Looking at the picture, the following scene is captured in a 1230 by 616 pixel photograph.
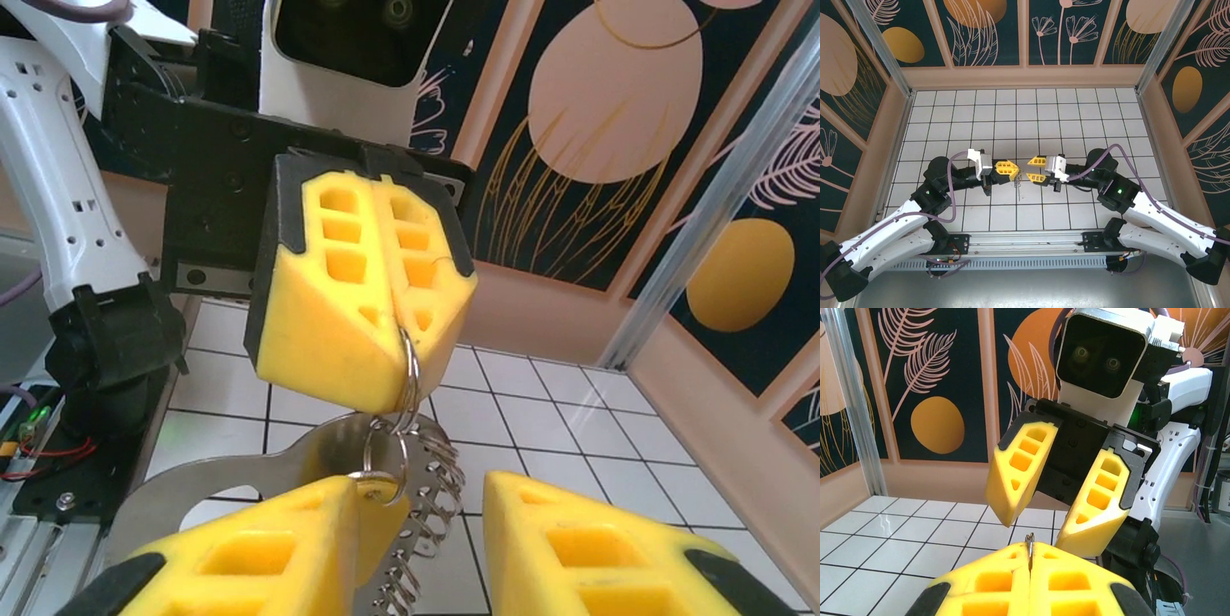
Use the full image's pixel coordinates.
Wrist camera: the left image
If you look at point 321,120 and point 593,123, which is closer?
point 321,120

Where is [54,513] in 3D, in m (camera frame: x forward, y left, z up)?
(0.376, 0.266, -0.150)

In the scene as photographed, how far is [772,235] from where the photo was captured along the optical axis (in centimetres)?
72.2

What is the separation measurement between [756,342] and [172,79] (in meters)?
0.788

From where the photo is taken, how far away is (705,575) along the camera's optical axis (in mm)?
58

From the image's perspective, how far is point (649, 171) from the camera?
0.761 m

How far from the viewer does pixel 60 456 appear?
1.346 feet

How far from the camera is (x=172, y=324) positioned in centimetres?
41.0

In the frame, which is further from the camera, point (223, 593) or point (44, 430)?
point (44, 430)

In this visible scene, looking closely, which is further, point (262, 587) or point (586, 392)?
point (586, 392)

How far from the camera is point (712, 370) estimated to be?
77.5 cm

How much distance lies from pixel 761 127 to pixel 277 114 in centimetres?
82.3

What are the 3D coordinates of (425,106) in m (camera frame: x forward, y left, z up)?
(0.657, -0.020, 0.270)

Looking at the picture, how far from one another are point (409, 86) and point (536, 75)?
0.581m

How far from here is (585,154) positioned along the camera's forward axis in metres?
0.732

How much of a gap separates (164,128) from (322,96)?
11.7 centimetres

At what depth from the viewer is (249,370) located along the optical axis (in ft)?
1.914
